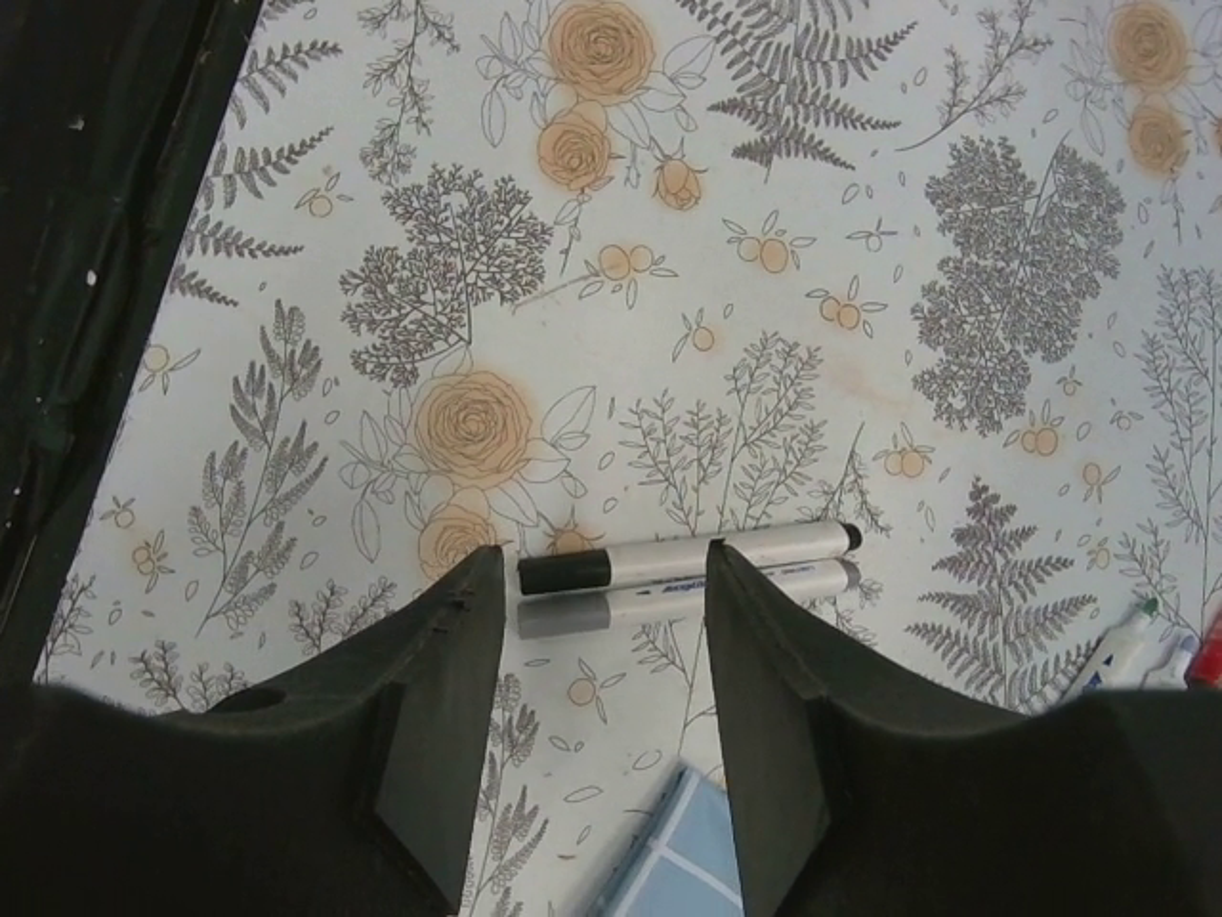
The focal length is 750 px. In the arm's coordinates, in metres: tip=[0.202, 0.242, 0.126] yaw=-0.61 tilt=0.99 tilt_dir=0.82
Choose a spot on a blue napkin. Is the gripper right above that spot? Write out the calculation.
Blue napkin: at (680, 870)
Spot straight below the gripper: (546, 555)
Gap right in the picture ~ 0.046 m
Gap up in the picture ~ -0.106 m
Picture right, in the arm's axes = (cos(yaw), sin(yaw)) = (cos(-0.61), sin(-0.61)) = (0.820, -0.573)
Picture up, in the arm's axes = (-sin(yaw), cos(yaw)) = (0.573, 0.820)
Move = gap right * picture right + gap up * picture up = 0.046 * (0.820, -0.573) + (-0.106) * (0.573, 0.820) = (-0.023, -0.113) m
Goal = tip + move = (0.202, 0.242) + (-0.023, -0.113) = (0.179, 0.129) m
Length of the move = sqrt((-0.023)**2 + (-0.113)**2) = 0.115 m
Lined up (within 0.02 m)? 0.115 >= 0.02, so no
